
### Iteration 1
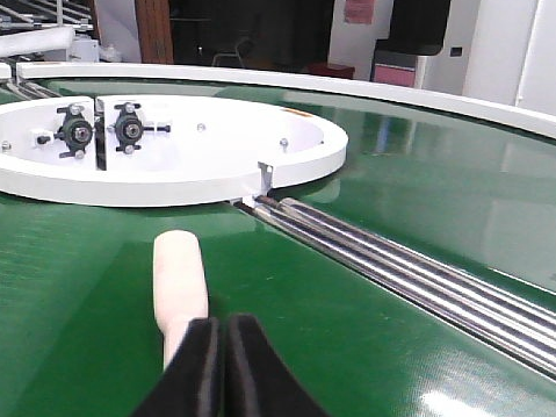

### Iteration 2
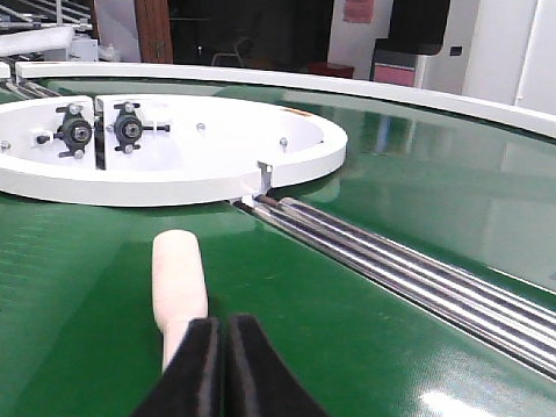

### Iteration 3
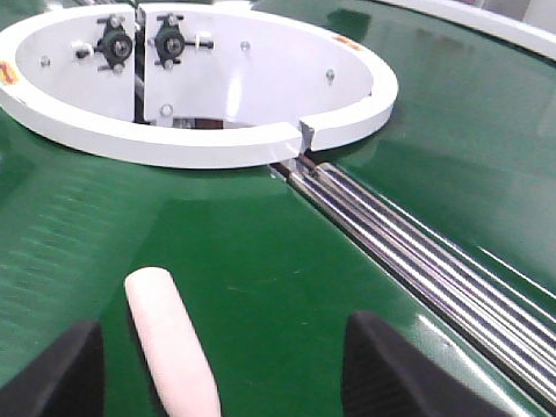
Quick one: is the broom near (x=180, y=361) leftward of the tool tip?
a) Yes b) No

a)

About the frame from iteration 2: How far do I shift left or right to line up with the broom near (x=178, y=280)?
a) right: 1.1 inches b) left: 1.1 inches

b)

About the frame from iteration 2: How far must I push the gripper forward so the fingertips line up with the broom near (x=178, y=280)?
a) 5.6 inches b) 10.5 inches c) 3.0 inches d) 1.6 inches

b)

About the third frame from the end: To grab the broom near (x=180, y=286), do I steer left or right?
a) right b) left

b)

